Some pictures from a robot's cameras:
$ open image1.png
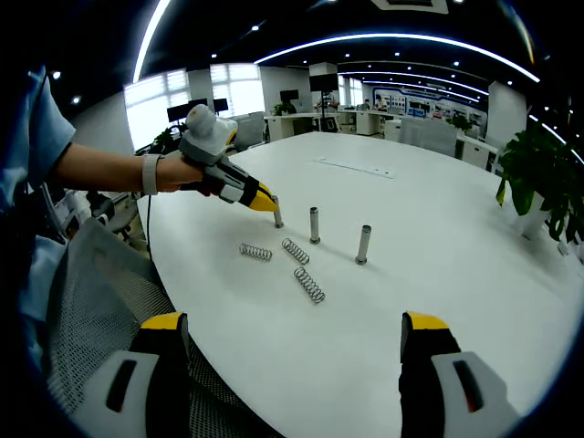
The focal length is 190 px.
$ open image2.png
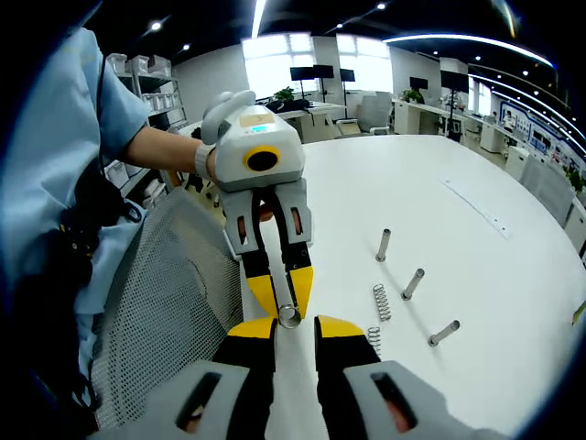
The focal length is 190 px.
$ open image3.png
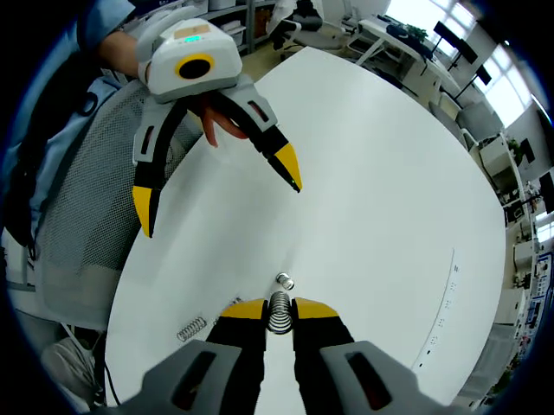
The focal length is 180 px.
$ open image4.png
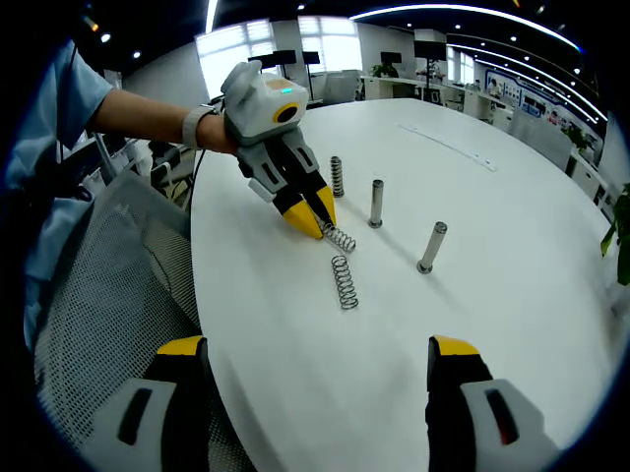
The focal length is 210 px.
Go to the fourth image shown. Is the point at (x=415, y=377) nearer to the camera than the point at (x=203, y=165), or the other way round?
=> The point at (x=415, y=377) is nearer the lens.
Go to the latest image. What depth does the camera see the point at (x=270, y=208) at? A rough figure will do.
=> Depth: 297 mm.
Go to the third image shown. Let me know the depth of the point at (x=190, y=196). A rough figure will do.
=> The depth is 249 mm.
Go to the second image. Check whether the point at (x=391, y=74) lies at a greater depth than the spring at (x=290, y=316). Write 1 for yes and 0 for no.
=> 1
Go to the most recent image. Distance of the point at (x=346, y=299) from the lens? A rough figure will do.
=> 183 mm, roughly.
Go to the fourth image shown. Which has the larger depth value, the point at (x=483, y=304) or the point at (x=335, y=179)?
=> The point at (x=335, y=179) lies farther out.
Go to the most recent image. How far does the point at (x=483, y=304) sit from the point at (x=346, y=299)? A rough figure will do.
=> Straight line: 146 mm.
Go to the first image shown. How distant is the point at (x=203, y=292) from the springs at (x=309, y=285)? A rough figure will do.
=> Best guess: 149 mm.
